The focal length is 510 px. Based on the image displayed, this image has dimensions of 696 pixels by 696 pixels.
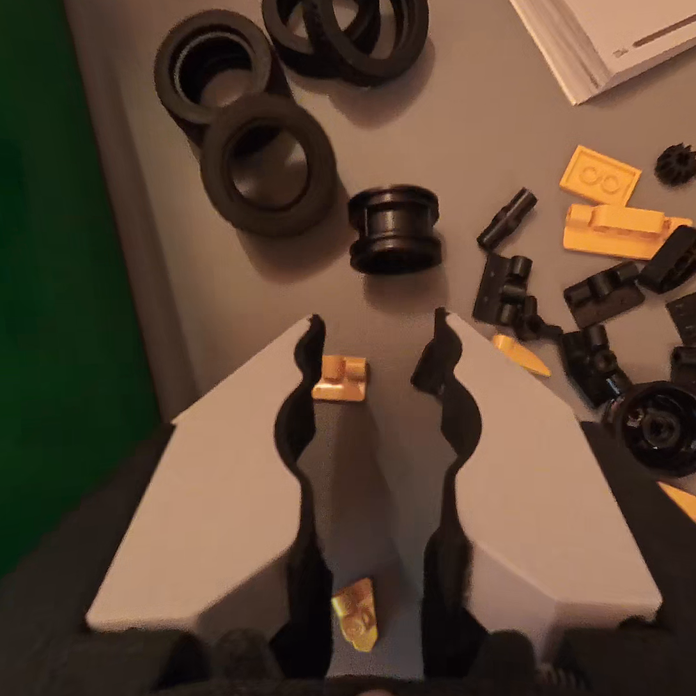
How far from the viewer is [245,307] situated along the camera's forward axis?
7.66 inches

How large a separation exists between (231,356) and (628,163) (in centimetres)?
15.9

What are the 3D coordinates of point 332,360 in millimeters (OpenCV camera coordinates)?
(-5, 5, 179)

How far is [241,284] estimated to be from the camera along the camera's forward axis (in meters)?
0.196

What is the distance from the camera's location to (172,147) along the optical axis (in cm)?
20.7

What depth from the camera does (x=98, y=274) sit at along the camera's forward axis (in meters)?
0.174

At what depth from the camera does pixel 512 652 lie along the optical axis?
0.185 feet

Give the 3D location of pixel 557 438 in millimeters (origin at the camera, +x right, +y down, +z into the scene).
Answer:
(37, 16, 88)

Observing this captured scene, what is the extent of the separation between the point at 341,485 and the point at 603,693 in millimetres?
133

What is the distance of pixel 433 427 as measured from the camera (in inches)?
7.03

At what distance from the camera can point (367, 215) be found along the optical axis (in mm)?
163

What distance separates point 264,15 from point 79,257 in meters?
0.108

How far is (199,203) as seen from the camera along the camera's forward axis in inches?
7.97

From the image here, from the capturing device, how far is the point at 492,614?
0.069 metres

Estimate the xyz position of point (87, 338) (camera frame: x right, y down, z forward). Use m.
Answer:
(-0.073, -0.002, 0.153)

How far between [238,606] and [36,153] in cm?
14.7

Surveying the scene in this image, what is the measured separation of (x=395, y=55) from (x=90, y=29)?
12.7cm
